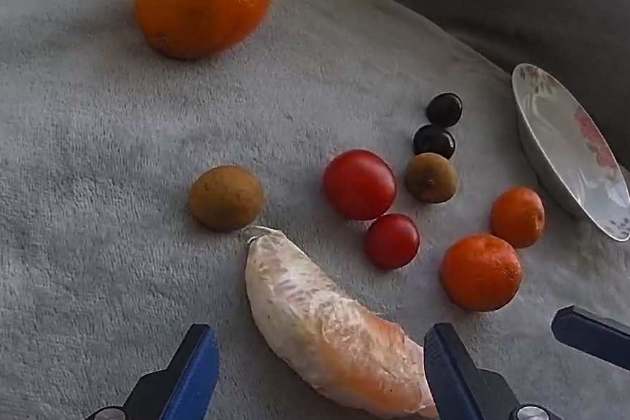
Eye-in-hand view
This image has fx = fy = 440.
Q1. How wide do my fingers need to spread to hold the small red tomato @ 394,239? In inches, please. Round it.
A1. 1

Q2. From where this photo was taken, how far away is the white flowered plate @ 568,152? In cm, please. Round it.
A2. 37

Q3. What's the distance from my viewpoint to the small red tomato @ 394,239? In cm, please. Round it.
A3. 19

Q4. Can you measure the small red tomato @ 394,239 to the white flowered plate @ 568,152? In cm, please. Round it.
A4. 28

